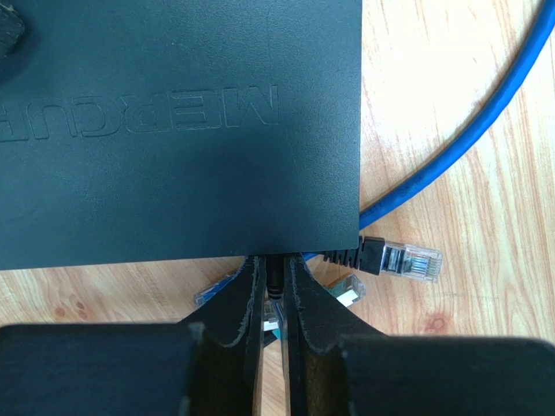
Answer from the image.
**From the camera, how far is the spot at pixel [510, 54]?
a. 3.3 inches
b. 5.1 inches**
b

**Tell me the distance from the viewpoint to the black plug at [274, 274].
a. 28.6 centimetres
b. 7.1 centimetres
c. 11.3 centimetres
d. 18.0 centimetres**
c

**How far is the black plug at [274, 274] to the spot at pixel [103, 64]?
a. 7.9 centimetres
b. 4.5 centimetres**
a

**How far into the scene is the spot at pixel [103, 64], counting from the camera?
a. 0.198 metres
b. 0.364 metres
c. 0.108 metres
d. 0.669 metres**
c

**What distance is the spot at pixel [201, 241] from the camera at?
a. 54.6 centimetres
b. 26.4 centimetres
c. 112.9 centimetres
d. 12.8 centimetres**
d

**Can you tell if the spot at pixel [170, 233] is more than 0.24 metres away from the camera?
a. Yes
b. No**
b

